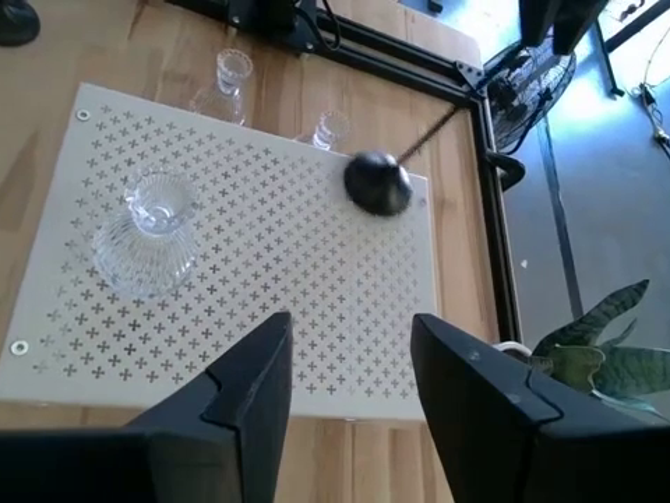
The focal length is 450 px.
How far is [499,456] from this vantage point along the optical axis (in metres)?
0.07

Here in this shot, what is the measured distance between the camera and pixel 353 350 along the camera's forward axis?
14.20 inches

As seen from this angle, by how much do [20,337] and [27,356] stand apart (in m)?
0.01

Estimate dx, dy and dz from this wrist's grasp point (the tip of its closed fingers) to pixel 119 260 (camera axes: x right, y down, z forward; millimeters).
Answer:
(-146, -13, 177)

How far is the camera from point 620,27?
3.20 m

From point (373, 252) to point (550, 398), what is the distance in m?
0.34

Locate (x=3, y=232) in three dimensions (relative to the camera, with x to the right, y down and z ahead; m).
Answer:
(-0.315, -0.018, 0.414)

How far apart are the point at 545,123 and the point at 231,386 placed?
273.0 cm

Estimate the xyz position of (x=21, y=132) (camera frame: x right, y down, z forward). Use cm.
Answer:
(-32.4, -12.3, 45.1)

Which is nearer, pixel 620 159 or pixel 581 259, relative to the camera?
pixel 581 259

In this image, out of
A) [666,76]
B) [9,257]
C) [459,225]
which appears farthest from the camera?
[666,76]

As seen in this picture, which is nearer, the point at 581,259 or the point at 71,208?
the point at 71,208

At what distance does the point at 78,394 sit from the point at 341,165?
0.908 feet

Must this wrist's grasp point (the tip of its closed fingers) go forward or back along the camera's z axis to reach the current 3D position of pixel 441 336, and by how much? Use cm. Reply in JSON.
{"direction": "back", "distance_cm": 1.9}

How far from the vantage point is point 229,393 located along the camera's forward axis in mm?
65

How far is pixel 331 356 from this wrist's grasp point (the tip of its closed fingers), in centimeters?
24.9

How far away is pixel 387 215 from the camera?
0.42 m

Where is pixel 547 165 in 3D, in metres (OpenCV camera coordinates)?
(1.074, -0.434, 2.324)

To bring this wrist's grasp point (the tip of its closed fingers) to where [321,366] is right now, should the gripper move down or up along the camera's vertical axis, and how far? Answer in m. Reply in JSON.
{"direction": "down", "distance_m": 0.069}

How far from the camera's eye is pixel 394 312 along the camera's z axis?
0.39m

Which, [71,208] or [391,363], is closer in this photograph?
[71,208]

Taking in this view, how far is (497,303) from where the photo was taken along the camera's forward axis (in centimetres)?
65.5

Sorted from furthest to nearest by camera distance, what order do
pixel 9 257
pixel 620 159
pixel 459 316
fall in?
pixel 620 159, pixel 459 316, pixel 9 257

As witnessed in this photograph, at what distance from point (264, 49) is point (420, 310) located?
44.3 cm

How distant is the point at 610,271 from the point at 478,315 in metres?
1.97

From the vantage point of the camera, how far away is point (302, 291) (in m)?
0.36

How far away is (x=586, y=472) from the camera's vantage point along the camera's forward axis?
50 mm
